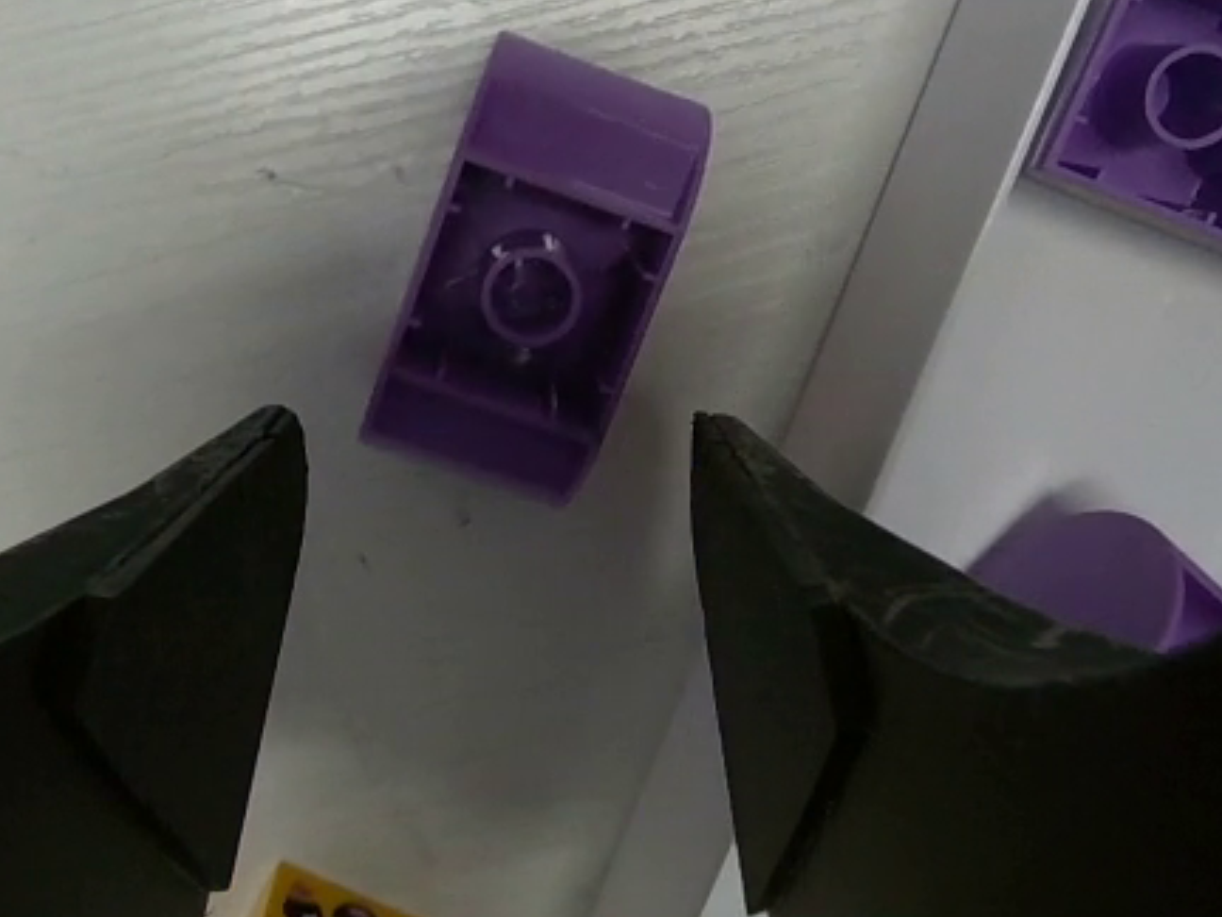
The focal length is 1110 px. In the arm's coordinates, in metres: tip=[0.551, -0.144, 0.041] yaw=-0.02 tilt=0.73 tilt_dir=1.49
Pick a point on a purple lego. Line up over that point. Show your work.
Purple lego: at (575, 174)
Going straight down, the gripper lands at: (493, 432)
Error right in the picture ≈ 0.011 m
Error up in the picture ≈ 0.034 m
Picture right, in the arm's axes = (cos(yaw), sin(yaw)) = (cos(-0.02), sin(-0.02)) = (1.000, -0.020)
Picture up, in the arm's axes = (-sin(yaw), cos(yaw)) = (0.020, 1.000)
Move = error right × picture right + error up × picture up = 0.011 × (1.000, -0.020) + 0.034 × (0.020, 1.000) = (0.012, 0.034) m
New position = tip + move = (0.551, -0.144) + (0.012, 0.034) = (0.563, -0.110) m
Distance to move = √(0.012² + 0.034²) = 0.036 m
Lined up before the move (within 0.02 m)? 0.036 ≥ 0.02, so no
